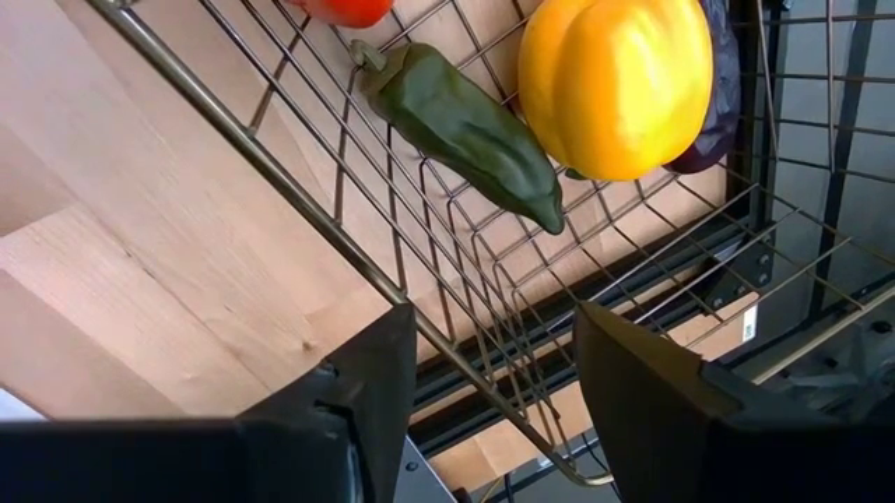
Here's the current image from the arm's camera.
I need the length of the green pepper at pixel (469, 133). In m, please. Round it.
0.12 meters

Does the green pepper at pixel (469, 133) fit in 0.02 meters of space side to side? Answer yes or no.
no

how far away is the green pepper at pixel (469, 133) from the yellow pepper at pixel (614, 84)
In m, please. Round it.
0.06 meters

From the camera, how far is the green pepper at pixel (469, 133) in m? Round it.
0.20 meters

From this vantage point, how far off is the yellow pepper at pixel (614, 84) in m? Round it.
0.18 meters

